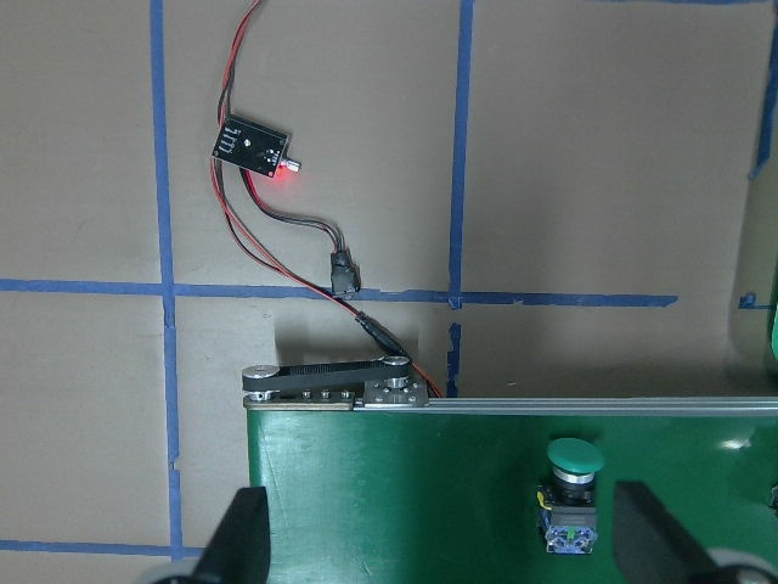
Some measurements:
The green button located at (574, 455) is approximately 3cm in width.
